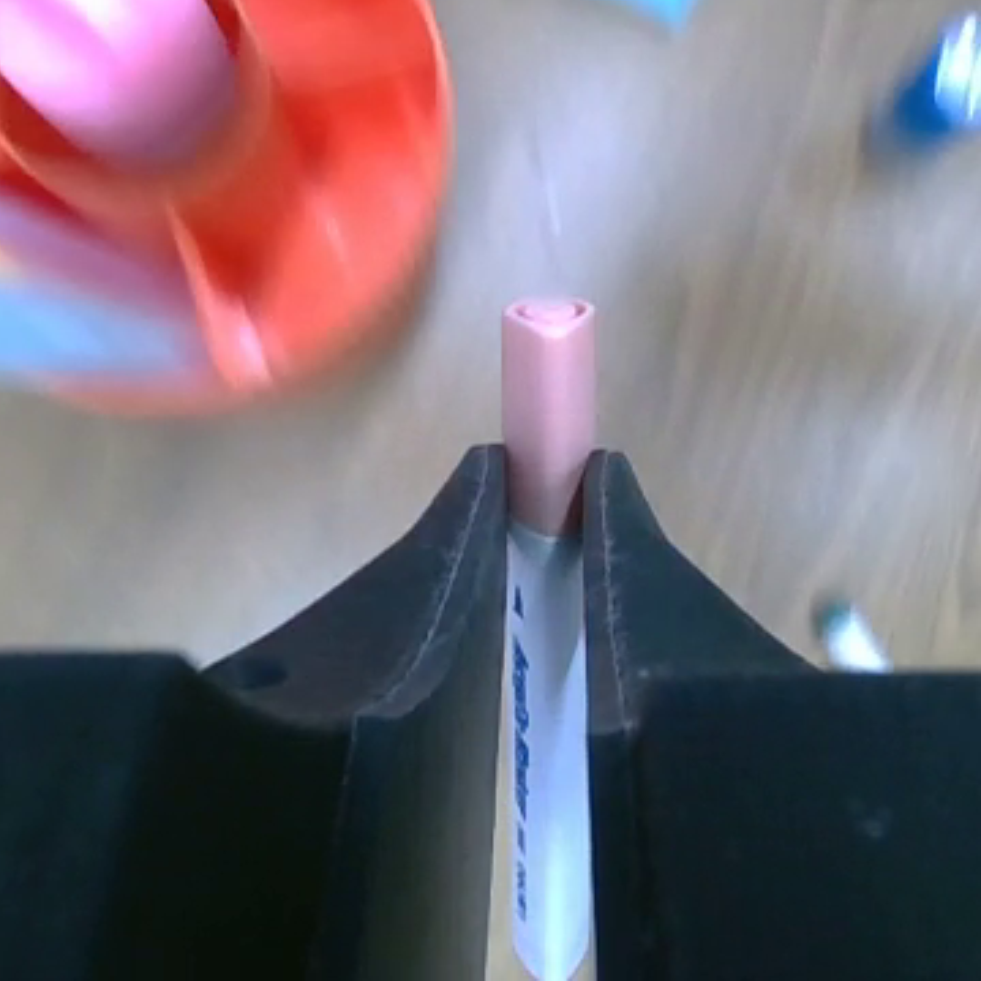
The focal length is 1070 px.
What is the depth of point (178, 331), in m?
0.277
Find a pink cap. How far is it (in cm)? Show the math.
Position in the image: (549, 333)
Endpoints: (549, 301), (549, 535)
Apparent span = 535 − 301 = 234 px
Actual span ≈ 3.2 cm
Distance from the camera = focal length × actual span / apparent span = 1070 × 3.2 / 234 = 14.6 cm
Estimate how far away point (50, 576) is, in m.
0.331
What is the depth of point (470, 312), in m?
0.360
